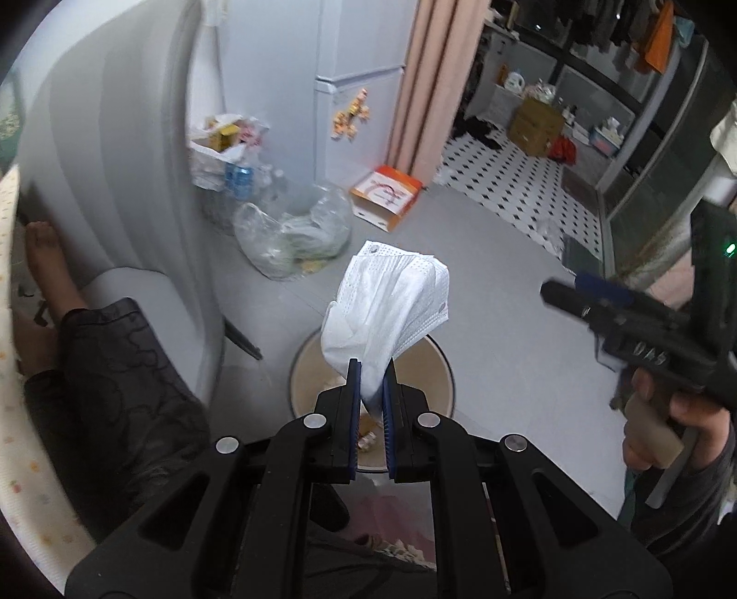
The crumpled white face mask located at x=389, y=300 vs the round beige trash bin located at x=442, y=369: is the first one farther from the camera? no
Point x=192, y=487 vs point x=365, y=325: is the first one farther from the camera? no
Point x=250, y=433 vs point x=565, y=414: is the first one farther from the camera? no
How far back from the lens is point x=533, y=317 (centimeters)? 99.5
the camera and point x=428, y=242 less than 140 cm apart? yes
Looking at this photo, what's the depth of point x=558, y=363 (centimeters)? 90.2
